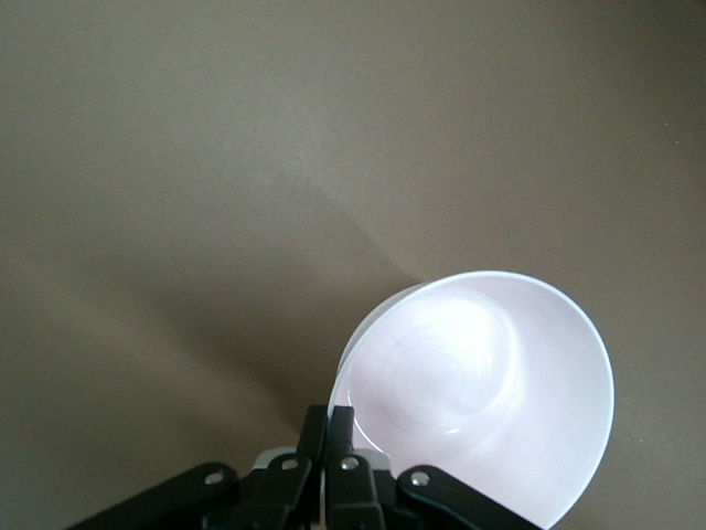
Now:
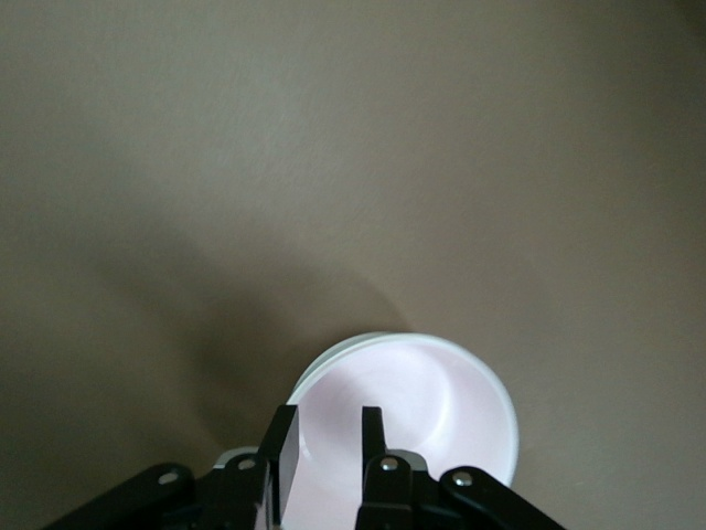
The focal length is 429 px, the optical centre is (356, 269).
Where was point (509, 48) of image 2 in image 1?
[511, 37]
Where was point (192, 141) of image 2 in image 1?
[243, 169]
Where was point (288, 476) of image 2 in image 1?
on the gripper
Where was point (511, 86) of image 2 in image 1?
[519, 72]
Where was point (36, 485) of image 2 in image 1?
[155, 478]
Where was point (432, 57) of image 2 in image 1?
[442, 59]
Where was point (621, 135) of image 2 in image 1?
[634, 97]
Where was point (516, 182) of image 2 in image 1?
[537, 159]
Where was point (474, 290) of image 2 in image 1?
[513, 265]
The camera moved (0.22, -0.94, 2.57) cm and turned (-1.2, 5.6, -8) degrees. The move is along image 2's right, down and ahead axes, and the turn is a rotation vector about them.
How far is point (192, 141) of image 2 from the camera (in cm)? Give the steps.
Same point in image 1: (243, 169)
Lens distortion: small
With the camera's turn undone = (243, 169) rotated by (1.2, -5.6, 8) degrees = (213, 138)
Disparity in x = 213 - 192 = 21 px
Pixels from centre = 213 - 356 = -143 px
Depth = (focal length * move right - pixels from centre * move ahead) / disparity = (429 * 0.22 - (-143) * 2.57) / 21 = (94.38 - (-367.51)) / 21 = 461.89 / 21 = 22.0 cm
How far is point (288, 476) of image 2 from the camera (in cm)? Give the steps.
Same point in image 1: it moves with the camera, so can't triangulate
Estimated depth ≈ 14.6 cm
